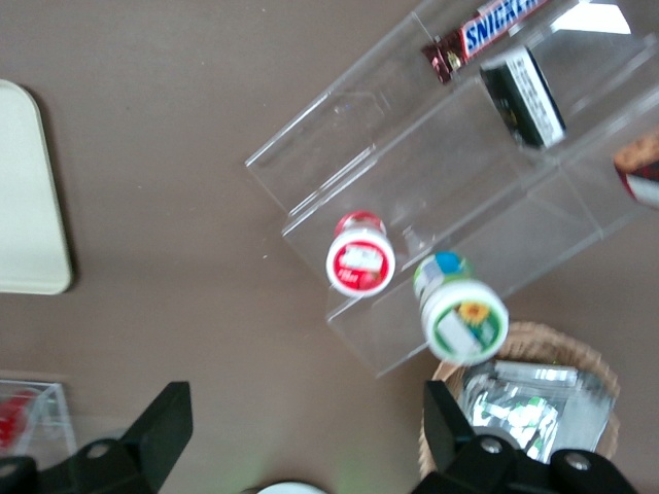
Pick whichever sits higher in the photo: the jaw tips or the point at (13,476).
the jaw tips

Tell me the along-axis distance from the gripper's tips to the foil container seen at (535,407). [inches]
11.9 inches

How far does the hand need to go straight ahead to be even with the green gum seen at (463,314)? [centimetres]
10.5 centimetres

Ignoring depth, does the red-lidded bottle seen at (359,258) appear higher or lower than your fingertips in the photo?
higher

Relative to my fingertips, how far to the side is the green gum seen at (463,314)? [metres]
0.094 metres right

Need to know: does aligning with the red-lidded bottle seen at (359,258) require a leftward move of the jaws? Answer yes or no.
no

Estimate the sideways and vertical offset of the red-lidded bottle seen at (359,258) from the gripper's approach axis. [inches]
1.1 inches right / 0.9 inches up

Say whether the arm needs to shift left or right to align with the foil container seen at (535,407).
right

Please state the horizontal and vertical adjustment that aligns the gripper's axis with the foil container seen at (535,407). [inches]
9.9 inches right / 7.1 inches down

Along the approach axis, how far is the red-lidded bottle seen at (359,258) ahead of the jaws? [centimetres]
16.5 centimetres

